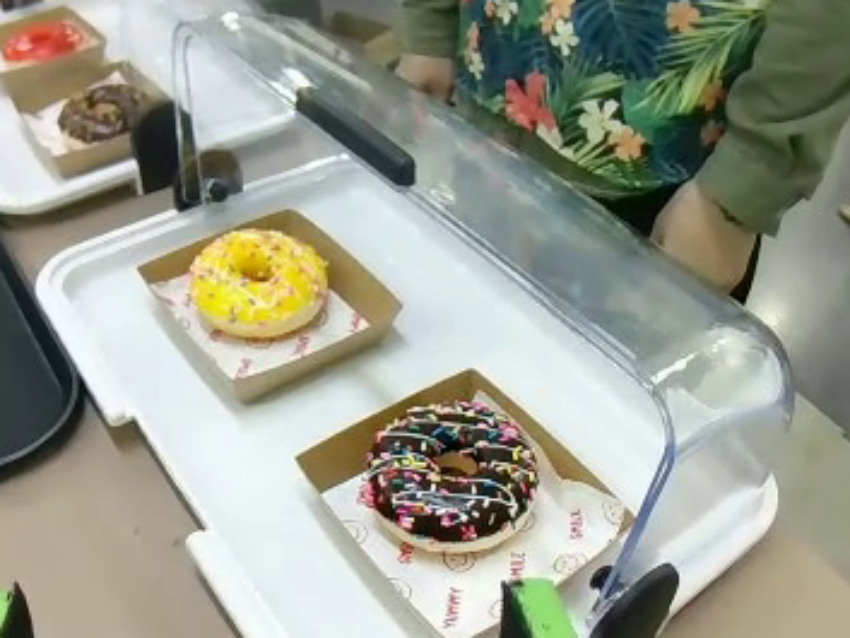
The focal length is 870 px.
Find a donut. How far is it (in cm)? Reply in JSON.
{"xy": [434, 504], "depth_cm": 43.8}
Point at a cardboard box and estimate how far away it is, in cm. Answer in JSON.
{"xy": [39, 99], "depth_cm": 85.2}
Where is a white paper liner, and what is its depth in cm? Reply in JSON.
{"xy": [574, 521], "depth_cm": 44.3}
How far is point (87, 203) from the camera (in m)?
0.72
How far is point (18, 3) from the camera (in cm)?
100.9
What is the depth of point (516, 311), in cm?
59.0
